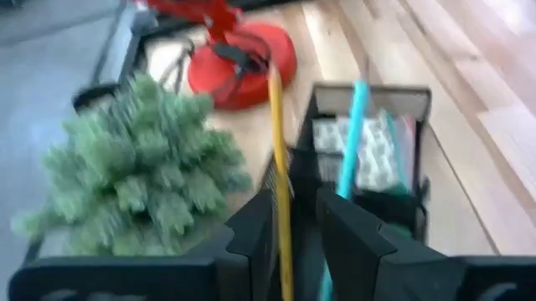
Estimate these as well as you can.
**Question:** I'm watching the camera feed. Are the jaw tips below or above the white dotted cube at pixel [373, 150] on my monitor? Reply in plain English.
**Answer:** The jaw tips appear below the white dotted cube at pixel [373, 150] in the picture.

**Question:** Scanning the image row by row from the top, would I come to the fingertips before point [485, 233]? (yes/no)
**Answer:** Yes.

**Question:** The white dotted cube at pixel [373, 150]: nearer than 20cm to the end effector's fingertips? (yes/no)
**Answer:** Yes

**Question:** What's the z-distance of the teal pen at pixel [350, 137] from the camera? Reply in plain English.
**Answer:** 14.7cm.

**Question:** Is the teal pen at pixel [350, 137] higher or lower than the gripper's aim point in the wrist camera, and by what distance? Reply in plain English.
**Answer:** I'd say 1.3cm up.

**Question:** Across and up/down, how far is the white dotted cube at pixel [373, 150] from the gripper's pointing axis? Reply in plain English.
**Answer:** You'd move 8.0cm right and 2.4cm down.

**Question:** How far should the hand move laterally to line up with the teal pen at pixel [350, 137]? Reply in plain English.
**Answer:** Should be 3.3cm right.

